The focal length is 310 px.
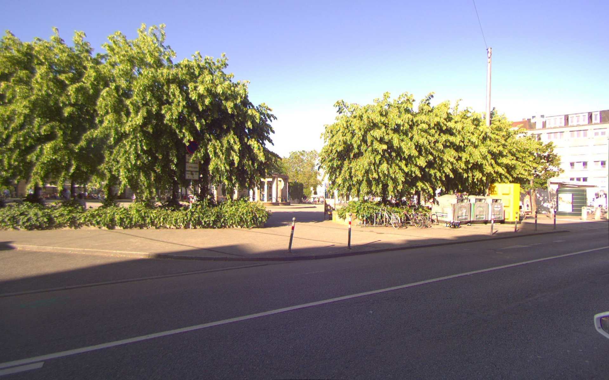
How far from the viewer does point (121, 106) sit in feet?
38.8

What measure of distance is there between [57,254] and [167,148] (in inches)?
224

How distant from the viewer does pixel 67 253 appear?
26.4ft

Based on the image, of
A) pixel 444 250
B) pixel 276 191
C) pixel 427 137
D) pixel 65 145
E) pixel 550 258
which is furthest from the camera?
pixel 276 191

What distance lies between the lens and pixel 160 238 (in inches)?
400

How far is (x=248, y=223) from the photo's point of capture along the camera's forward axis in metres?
14.1

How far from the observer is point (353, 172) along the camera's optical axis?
16556mm

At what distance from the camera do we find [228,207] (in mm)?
13989

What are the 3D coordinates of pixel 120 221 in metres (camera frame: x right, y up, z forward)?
(-7.70, -1.16, 12.87)

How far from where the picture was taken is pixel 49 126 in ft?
37.0

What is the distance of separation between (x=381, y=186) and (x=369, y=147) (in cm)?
238

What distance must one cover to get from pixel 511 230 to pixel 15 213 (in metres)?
20.7

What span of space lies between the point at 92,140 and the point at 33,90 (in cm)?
239

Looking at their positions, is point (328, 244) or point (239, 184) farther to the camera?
point (239, 184)

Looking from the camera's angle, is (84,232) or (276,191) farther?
(276,191)

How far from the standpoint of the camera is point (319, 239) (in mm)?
11019

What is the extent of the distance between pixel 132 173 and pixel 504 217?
20.8 m

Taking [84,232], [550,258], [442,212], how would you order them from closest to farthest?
[550,258] → [84,232] → [442,212]

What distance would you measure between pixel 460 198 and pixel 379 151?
5611 mm

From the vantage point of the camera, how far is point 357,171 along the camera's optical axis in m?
15.1

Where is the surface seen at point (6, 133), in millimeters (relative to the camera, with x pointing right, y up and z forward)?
(-11217, 2124, 11669)

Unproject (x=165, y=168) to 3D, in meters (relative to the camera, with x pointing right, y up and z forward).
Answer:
(-6.29, 1.02, 13.93)

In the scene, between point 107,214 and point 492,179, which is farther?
point 492,179
